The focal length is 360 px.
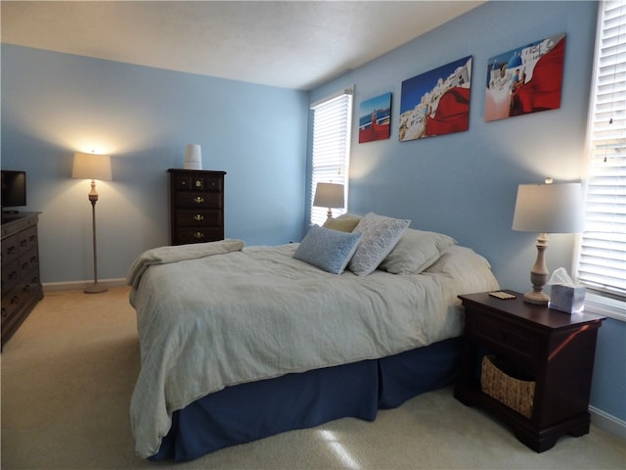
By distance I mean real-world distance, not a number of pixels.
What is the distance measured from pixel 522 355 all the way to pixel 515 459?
0.47 metres

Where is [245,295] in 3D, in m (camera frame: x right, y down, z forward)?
(-0.32, 0.29, 1.76)

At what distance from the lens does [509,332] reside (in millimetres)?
1859

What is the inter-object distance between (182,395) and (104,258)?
11.1 ft

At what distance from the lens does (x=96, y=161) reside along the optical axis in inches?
152

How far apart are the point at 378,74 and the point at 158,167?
107 inches

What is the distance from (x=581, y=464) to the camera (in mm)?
1657

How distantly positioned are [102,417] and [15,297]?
1794mm

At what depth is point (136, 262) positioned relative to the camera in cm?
252

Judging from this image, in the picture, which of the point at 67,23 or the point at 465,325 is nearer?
the point at 465,325

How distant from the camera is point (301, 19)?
2.90 meters

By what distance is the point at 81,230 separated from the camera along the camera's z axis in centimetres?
413

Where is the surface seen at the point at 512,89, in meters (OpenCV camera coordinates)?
(1.30, -0.95, 2.37)

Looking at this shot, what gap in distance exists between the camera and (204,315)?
5.15ft

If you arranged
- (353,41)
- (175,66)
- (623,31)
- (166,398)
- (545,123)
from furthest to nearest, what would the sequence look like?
(175,66) → (353,41) → (545,123) → (623,31) → (166,398)

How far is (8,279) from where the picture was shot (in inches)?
112

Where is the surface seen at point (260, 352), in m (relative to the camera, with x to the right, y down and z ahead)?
(-0.23, 0.53, 1.63)

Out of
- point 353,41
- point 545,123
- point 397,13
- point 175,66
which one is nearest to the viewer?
point 545,123

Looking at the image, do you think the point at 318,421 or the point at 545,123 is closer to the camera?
the point at 318,421

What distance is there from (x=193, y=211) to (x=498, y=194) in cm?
309

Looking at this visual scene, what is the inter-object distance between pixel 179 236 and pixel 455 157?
2.95 meters

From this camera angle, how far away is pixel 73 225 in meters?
4.09
